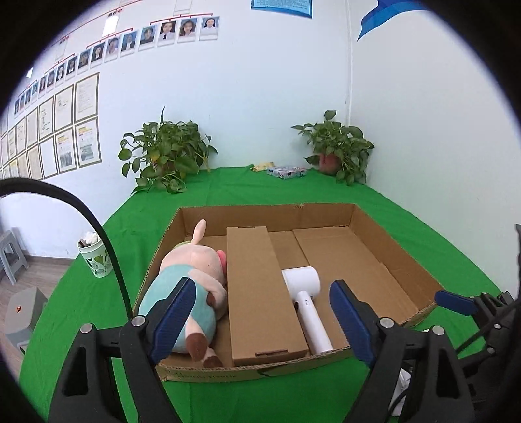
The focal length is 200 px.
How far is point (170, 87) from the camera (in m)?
0.899
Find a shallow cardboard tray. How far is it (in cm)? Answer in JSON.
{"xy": [396, 247], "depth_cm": 35.7}
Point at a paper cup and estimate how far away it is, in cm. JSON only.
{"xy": [96, 257], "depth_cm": 31.3}
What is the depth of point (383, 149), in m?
0.862
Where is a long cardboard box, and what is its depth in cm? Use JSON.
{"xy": [257, 293], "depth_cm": 25.6}
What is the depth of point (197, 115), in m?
1.021
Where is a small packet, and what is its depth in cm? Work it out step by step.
Pixel: (287, 171)
Endpoints: (266, 173), (306, 173)
Size in pixels = 306 − 266 = 40 px
Real size ≈ 21.8 cm
Depth = focal length × real size ÷ size in pixels = 200 × 21.8 ÷ 40 = 109.0 cm
